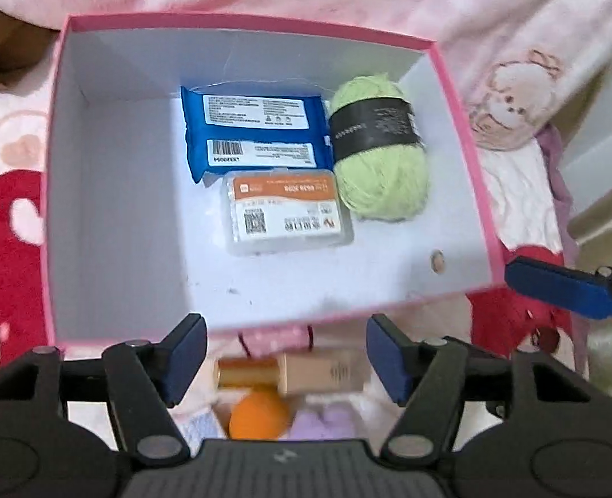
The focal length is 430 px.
Looking through the camera, pixel x=290, y=301 is about 13.2 in away.
The depth at the orange ball @ x=257, y=413 is 10.9 in.
The distance separating pixel x=266, y=380 and the blue flat wipes packet @ x=254, y=134 is roughly 7.6 in.
Of pixel x=341, y=282 and the gold-capped beige tube @ x=301, y=374, the one nearer the lens is the gold-capped beige tube @ x=301, y=374.
The camera is separated from the blue flat wipes packet @ x=254, y=134 by 13.3 in.
Measured from the camera, the orange label @ x=287, y=213 is 12.4 in away.
